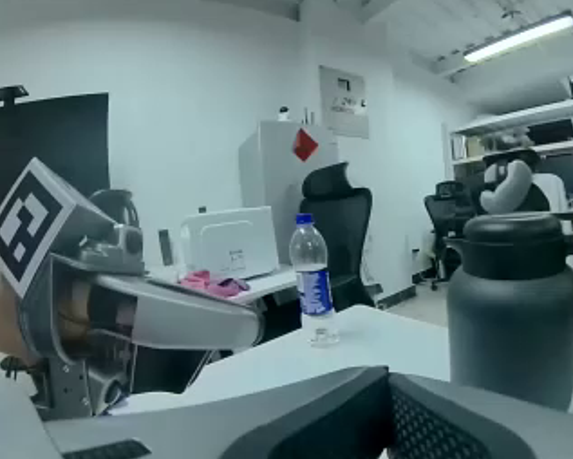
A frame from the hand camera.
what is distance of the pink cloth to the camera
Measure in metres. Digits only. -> 0.90
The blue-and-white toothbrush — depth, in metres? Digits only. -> not in the image
